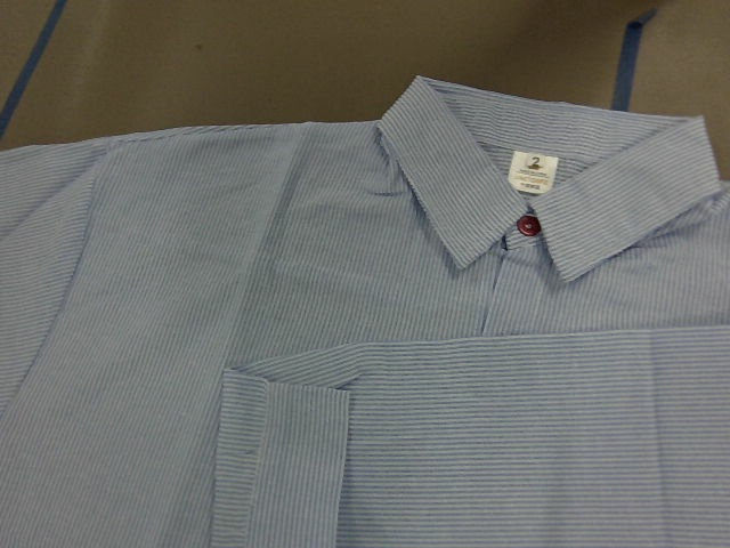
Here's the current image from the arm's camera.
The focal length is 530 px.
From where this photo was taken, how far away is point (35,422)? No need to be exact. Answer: 12 inches
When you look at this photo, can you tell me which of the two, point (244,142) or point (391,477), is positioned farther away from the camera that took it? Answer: point (244,142)
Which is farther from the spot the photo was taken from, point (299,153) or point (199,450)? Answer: point (299,153)
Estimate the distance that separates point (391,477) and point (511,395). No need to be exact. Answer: 3 inches
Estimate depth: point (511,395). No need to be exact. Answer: 11 inches
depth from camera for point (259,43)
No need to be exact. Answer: 14 inches
